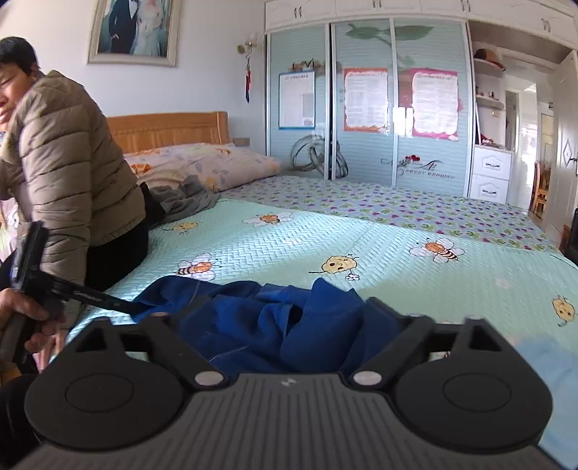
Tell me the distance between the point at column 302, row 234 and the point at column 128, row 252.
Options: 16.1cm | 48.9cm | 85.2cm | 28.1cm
48.9cm
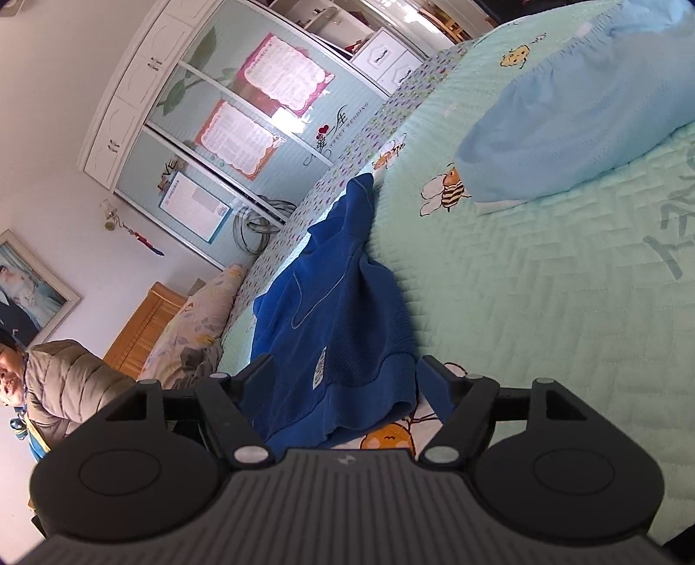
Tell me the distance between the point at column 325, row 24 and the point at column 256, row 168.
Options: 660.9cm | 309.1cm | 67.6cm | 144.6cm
144.6cm
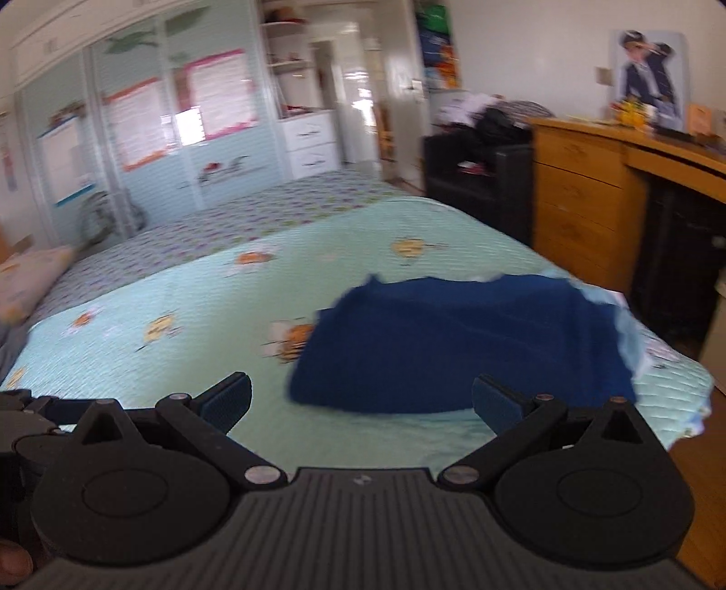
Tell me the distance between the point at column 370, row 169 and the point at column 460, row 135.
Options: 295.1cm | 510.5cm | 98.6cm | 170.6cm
295.1cm
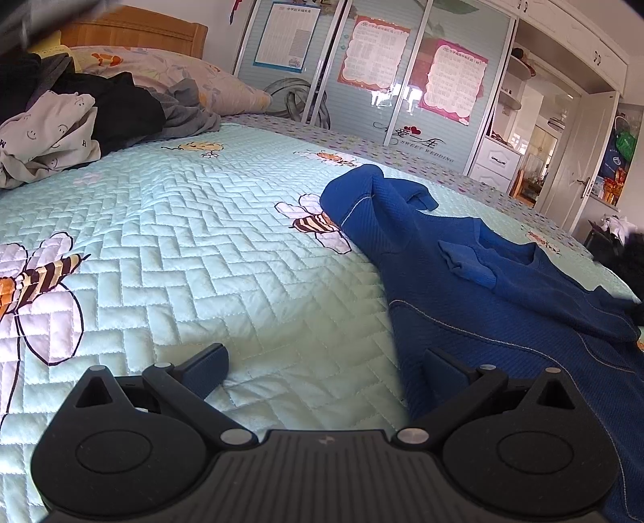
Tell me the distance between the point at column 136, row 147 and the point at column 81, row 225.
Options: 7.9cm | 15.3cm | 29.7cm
29.7cm
